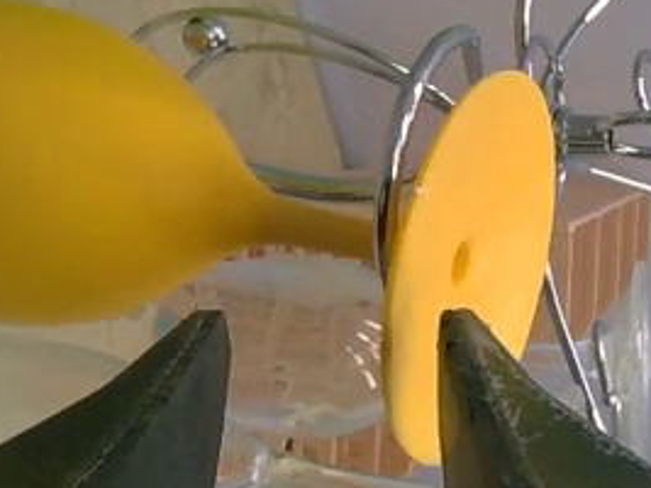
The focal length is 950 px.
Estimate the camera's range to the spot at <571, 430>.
9.7 cm
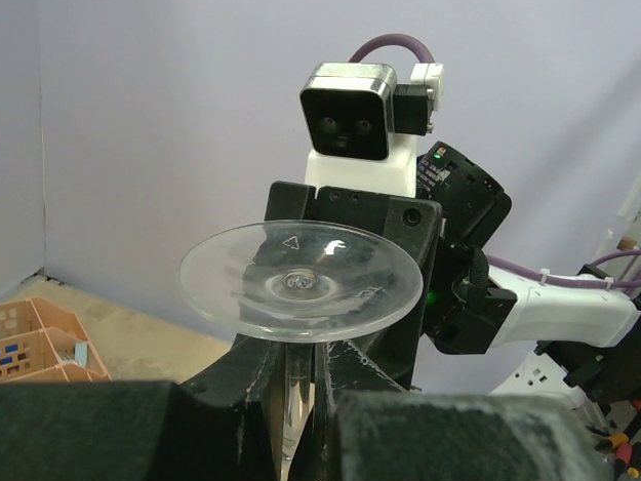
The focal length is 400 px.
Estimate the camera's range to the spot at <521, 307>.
31.9 cm
